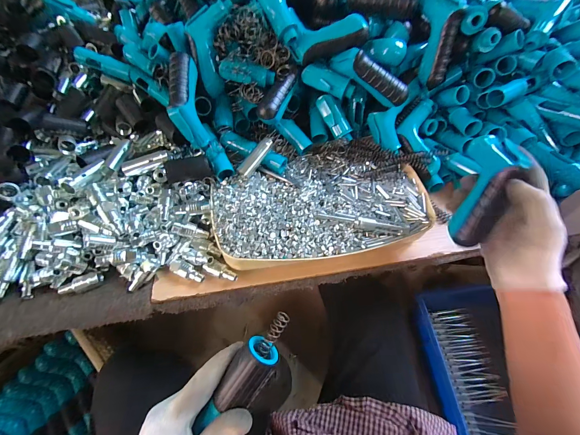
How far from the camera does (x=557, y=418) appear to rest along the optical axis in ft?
0.822

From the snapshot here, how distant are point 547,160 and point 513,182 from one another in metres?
0.258

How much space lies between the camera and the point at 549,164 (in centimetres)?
43.1

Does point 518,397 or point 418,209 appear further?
point 418,209

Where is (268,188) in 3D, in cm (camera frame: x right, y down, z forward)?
(-3.3, -4.5, 40.4)

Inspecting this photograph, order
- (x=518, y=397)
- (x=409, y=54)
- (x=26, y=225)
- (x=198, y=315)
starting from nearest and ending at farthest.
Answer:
(x=518, y=397)
(x=26, y=225)
(x=409, y=54)
(x=198, y=315)

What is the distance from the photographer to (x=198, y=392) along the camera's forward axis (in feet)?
0.718

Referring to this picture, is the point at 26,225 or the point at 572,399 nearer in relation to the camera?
the point at 572,399

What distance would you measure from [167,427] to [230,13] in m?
0.529

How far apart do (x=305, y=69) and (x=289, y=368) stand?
2.696 ft

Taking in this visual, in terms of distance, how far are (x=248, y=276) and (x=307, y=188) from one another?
6.35 inches

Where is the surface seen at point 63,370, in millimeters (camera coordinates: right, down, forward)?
(-551, 372, 634)

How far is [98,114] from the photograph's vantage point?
516mm

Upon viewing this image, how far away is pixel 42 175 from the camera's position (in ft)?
1.360

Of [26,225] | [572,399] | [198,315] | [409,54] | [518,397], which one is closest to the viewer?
[572,399]

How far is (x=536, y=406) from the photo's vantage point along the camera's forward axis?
0.863 ft

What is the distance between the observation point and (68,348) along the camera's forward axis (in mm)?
642

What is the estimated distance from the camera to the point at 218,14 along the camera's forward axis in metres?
0.406

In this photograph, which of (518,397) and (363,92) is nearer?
(518,397)

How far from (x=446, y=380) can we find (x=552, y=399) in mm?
269

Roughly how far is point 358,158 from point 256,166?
0.591 ft

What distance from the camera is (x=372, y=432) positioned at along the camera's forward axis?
38.5cm

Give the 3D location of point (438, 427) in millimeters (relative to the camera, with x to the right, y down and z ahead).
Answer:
(230, 326, 405)
